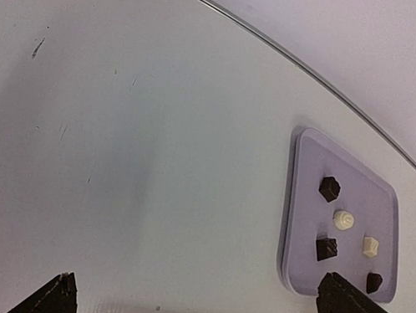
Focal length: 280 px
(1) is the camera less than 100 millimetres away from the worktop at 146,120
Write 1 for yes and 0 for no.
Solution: 0
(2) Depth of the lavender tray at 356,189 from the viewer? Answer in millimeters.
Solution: About 413 millimetres.
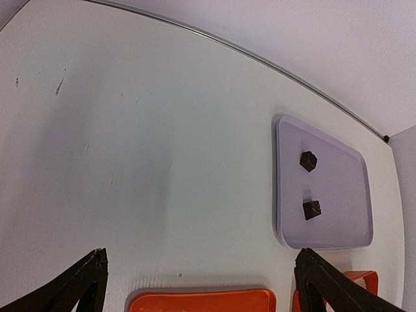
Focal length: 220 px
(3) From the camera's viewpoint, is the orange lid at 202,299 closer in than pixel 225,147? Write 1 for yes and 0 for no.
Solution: 1
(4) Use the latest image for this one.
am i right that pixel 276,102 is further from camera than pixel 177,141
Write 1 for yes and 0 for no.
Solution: 1
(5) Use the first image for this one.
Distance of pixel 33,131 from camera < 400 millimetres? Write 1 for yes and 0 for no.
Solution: 1
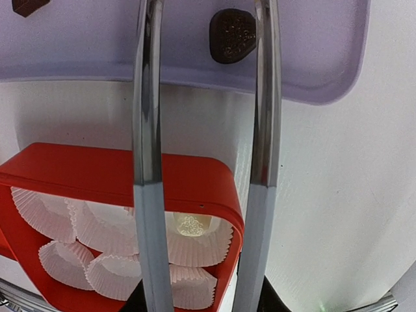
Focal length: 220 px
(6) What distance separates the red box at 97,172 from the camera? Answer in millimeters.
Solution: About 121 millimetres.
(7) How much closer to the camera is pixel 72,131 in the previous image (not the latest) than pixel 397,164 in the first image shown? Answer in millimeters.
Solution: 325 millimetres.
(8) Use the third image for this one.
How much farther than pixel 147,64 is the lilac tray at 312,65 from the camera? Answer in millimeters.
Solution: About 70 millimetres.
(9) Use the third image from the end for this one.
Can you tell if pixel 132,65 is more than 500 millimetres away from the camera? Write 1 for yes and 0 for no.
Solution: 0
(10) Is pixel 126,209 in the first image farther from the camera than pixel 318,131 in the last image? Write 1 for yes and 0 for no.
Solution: 1
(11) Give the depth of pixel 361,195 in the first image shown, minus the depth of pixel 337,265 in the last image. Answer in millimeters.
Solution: 192 millimetres.
